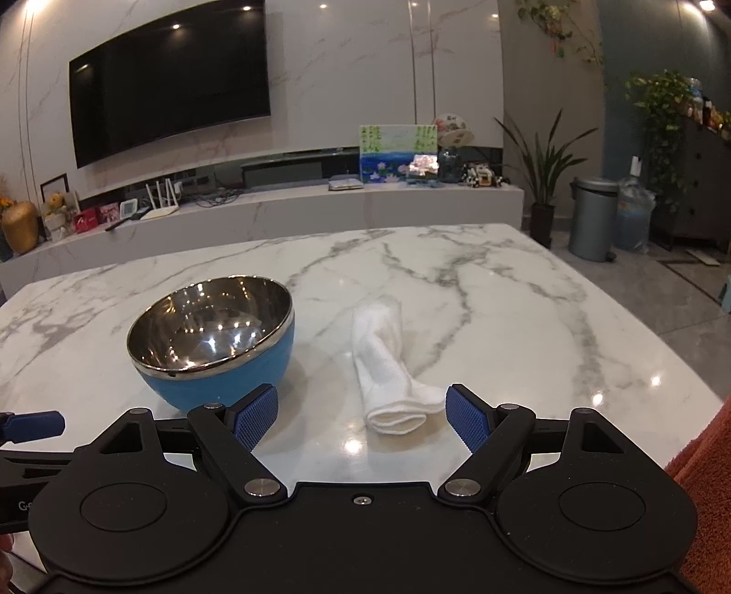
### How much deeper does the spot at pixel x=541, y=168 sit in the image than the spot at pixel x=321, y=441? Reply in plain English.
From the camera, the spot at pixel x=541, y=168 is more distant than the spot at pixel x=321, y=441 by 4.2 feet.

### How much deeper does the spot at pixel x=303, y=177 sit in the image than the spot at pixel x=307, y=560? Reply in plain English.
From the camera, the spot at pixel x=303, y=177 is more distant than the spot at pixel x=307, y=560 by 5.3 feet.

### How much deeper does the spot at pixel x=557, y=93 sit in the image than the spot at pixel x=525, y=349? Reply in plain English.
From the camera, the spot at pixel x=557, y=93 is more distant than the spot at pixel x=525, y=349 by 3.9 feet.

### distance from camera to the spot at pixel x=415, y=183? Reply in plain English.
The spot at pixel x=415, y=183 is at a depth of 4.9 feet.

